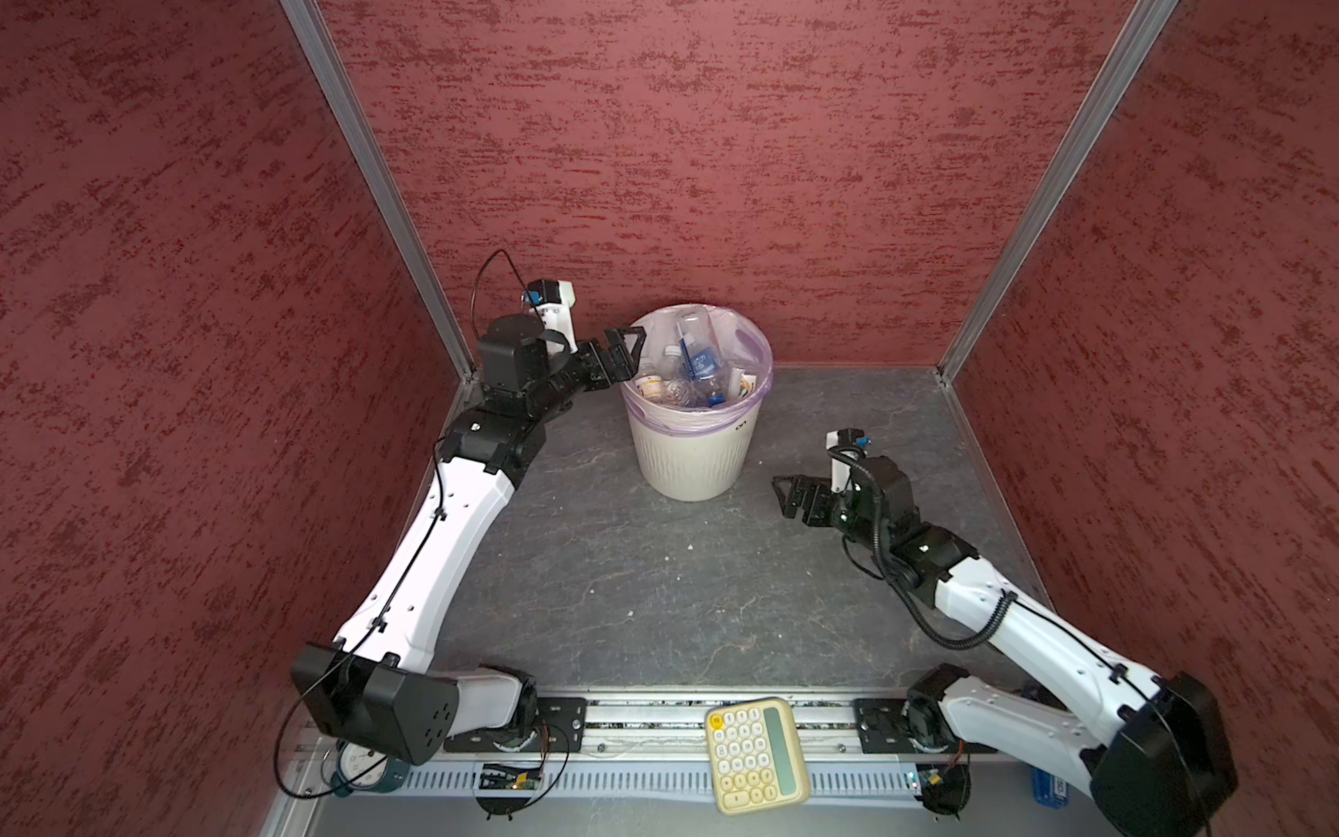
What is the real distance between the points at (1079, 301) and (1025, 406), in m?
0.227
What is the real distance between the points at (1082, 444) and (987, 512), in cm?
21.5
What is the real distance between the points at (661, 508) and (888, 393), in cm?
61.0
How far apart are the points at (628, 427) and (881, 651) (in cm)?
57.2
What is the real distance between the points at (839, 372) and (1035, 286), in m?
0.422
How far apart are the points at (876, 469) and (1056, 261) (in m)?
0.640
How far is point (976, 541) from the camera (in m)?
0.956
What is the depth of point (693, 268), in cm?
104.9
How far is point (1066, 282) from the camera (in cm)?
89.9
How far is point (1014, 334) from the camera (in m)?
1.040
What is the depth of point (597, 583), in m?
0.907
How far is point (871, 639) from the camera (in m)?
0.843
